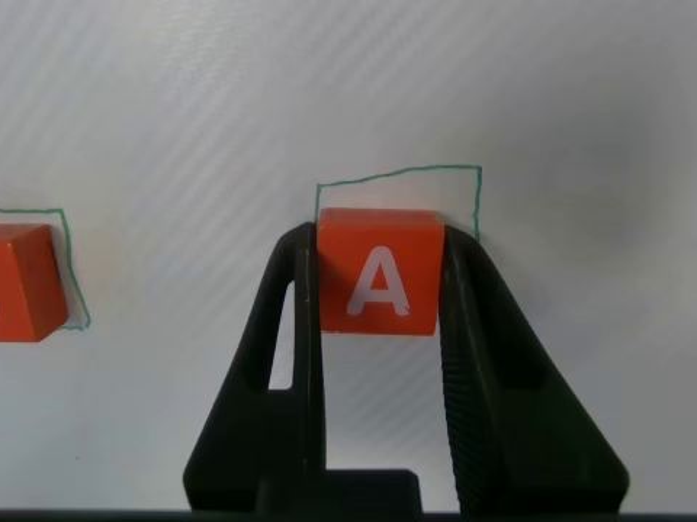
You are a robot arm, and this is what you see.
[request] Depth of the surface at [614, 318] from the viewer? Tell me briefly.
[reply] 13.1 cm or so.
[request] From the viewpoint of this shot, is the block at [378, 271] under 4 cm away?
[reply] no
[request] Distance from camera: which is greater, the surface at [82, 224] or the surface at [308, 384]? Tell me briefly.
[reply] The surface at [82, 224].
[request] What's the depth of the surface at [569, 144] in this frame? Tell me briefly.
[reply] Its depth is about 11.6 cm.
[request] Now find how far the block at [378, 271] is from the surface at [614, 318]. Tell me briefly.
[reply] About 7.1 cm apart.
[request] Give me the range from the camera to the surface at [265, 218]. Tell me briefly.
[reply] 12.3 cm from the camera.
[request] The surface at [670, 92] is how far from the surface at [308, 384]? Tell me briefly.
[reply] My estimate is 10.7 cm.
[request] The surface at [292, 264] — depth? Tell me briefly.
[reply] Approximately 11.1 cm.
